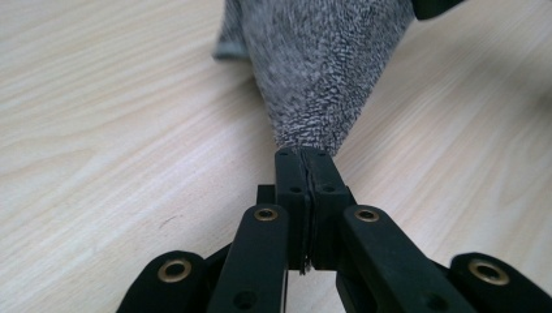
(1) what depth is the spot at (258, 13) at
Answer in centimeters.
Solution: about 14.4 cm
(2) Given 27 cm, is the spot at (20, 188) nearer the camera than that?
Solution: yes
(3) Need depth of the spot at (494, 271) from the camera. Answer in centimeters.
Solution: about 5.7 cm
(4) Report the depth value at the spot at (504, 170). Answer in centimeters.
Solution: about 18.1 cm
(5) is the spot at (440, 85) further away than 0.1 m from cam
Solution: yes
